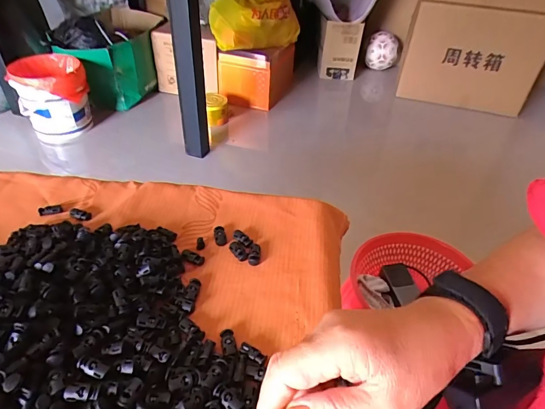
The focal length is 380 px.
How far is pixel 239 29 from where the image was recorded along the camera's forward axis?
60.00 inches

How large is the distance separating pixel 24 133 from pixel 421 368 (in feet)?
5.70

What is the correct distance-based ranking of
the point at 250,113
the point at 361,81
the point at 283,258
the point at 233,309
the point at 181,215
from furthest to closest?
the point at 361,81
the point at 250,113
the point at 181,215
the point at 283,258
the point at 233,309

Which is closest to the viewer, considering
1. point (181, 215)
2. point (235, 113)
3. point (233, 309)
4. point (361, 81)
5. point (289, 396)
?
point (289, 396)

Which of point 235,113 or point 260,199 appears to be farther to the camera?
point 235,113

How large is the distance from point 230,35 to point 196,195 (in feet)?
3.76

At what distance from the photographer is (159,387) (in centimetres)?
32.3

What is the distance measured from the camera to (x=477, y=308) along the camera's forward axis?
267 mm

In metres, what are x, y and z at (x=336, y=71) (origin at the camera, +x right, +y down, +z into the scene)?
(0.369, -0.763, 2.189)

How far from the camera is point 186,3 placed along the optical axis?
41.78 inches

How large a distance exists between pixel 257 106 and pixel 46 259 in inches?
62.39

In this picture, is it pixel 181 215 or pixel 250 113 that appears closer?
pixel 181 215

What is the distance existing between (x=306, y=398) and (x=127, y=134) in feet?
5.61

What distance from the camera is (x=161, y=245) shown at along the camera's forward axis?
0.45m

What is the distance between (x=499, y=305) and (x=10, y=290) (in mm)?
412

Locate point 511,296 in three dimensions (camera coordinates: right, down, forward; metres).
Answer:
(0.178, 0.069, 0.285)

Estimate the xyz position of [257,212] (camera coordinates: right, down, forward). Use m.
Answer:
(-0.020, 0.012, 0.524)

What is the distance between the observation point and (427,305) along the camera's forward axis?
0.908ft

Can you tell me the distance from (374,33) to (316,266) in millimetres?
2398

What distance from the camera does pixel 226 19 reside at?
1.52 m

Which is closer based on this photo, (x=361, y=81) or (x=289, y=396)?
(x=289, y=396)

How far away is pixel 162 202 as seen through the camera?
1.734ft

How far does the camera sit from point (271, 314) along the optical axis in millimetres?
401
